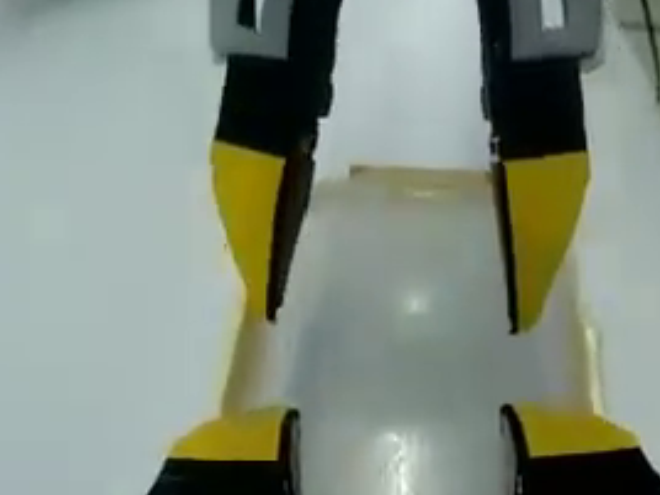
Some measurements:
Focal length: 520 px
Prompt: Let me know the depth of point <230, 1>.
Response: 12.2 cm

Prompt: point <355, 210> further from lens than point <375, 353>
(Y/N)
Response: Y

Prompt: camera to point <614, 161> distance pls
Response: 28.7 cm

